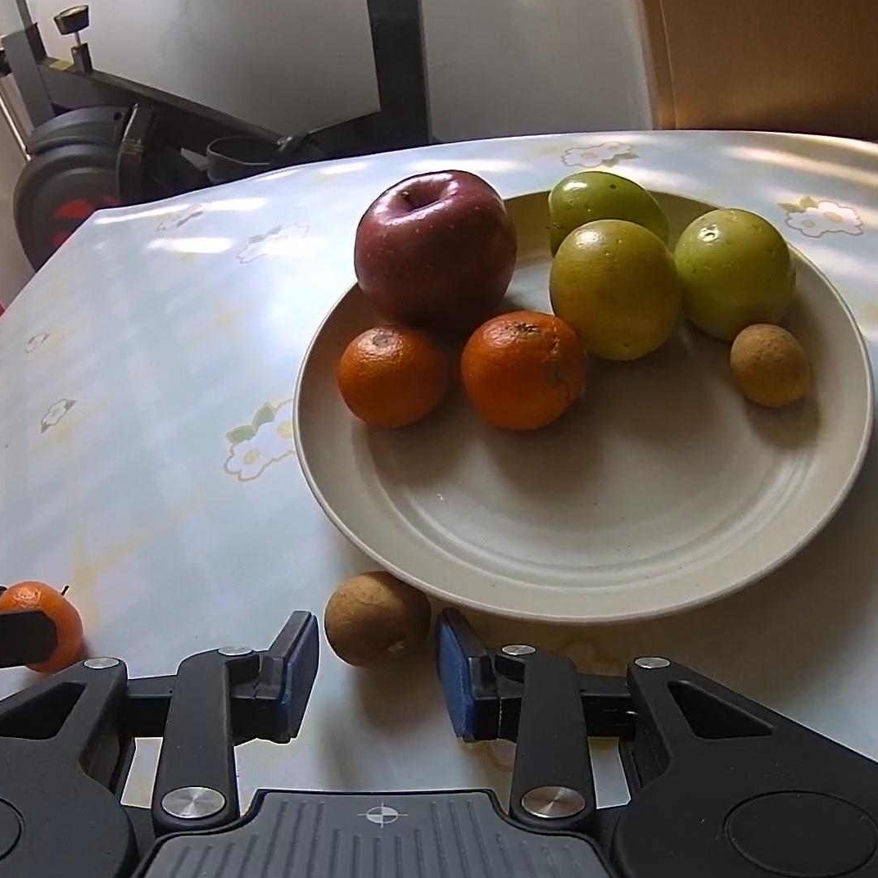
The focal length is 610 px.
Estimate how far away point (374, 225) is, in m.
0.207
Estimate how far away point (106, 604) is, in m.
0.222
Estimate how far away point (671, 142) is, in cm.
29.4
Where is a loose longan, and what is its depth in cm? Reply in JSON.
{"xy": [377, 618], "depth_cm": 14.4}
